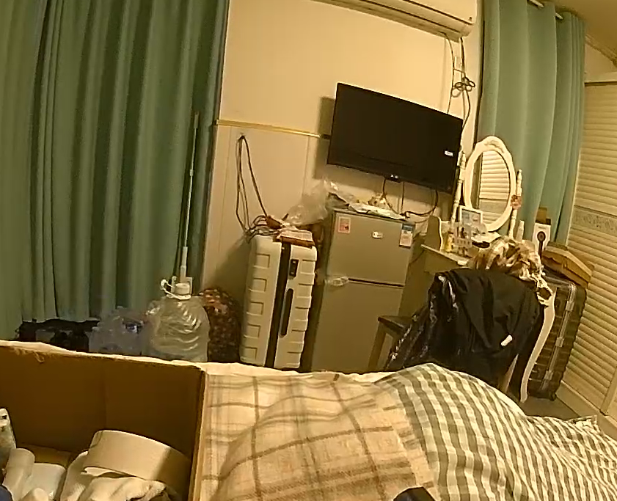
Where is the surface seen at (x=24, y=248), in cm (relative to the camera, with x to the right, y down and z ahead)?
(-141.3, -7.1, 197.8)

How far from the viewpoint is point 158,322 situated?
1.623m

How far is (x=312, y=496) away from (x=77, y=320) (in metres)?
2.258

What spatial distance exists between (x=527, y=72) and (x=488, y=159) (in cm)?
68.0

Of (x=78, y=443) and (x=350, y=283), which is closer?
(x=78, y=443)

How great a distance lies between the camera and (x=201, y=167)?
2.246 m

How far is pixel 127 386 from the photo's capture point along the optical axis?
0.336 m

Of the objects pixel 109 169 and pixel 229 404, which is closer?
pixel 229 404

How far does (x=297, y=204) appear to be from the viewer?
2338 millimetres

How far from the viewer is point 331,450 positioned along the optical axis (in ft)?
1.163

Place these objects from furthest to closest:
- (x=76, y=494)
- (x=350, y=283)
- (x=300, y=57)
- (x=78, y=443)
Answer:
1. (x=300, y=57)
2. (x=350, y=283)
3. (x=78, y=443)
4. (x=76, y=494)

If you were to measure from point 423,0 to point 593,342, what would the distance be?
2.051 meters

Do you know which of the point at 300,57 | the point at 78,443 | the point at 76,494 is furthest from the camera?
the point at 300,57

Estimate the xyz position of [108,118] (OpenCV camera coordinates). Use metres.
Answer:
(-0.972, -0.724, 2.107)

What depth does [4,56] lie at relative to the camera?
1.505 metres

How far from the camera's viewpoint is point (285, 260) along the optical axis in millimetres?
1932

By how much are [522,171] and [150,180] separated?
211.9 cm

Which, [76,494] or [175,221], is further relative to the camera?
[175,221]

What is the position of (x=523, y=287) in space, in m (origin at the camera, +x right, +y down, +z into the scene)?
(0.715, 0.083, 1.378)

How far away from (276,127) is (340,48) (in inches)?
22.84

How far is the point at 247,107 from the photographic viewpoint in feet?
7.358

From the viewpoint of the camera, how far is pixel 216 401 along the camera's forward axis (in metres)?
0.466

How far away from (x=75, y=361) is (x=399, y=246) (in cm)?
187.9
